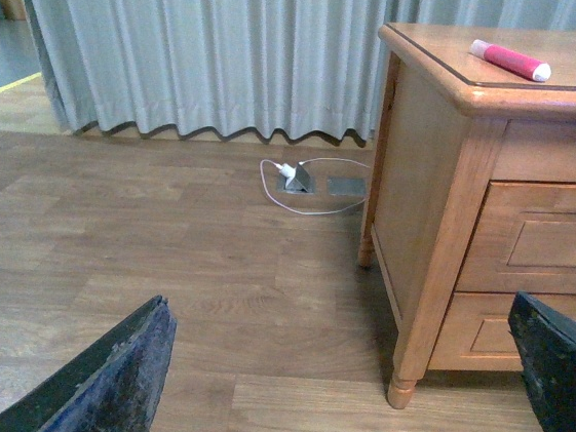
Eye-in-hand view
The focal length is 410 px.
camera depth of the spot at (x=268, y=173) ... 140 cm
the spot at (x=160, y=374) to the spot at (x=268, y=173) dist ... 132 cm
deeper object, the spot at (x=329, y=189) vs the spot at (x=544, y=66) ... the spot at (x=329, y=189)
